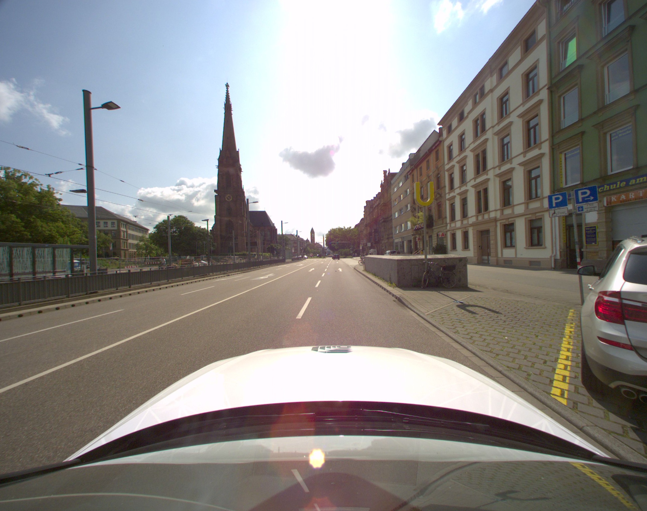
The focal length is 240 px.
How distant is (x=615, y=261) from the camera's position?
7.53ft

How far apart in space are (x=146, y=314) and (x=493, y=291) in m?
11.8

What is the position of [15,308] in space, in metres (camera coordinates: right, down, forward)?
(-10.20, 1.76, 7.90)

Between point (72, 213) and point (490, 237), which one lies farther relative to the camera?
point (72, 213)

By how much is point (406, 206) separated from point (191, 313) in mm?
45009

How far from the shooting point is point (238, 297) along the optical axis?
904 centimetres

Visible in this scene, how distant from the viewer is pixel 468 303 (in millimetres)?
7128

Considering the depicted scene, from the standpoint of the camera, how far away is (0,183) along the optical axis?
4502 centimetres

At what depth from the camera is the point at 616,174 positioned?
11.8m

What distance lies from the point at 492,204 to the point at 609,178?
28.5ft

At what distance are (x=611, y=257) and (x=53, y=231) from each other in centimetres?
7909

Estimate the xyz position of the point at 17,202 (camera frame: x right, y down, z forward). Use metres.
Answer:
(-60.73, -9.90, 47.28)

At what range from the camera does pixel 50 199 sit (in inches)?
2015

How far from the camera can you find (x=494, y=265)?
1976 cm

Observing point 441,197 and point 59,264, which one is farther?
point 441,197

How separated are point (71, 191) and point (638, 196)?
2520cm

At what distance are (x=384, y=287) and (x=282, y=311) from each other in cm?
528

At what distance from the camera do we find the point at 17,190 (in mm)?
49313

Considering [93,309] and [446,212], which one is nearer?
[93,309]

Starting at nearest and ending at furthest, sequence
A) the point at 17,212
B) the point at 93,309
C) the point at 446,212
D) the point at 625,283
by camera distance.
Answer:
1. the point at 625,283
2. the point at 93,309
3. the point at 446,212
4. the point at 17,212

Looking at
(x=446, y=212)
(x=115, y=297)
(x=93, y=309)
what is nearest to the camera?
(x=93, y=309)

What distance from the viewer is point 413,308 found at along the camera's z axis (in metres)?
6.55

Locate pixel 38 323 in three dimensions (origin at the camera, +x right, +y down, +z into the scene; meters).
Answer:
(-7.89, 1.87, 6.60)
